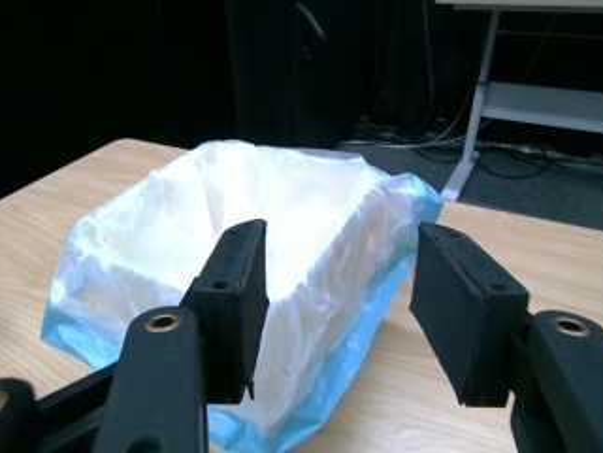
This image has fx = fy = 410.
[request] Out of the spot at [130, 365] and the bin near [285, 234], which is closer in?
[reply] Closer: the spot at [130, 365]
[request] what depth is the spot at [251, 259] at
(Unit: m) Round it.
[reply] 0.08 m from the camera.
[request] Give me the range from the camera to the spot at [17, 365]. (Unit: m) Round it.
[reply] That's 0.36 m.
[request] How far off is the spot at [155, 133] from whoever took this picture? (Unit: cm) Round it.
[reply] It's roughly 151 cm from the lens.
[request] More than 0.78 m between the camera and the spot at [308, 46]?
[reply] Yes
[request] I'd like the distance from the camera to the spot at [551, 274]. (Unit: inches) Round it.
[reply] 16 in or so.
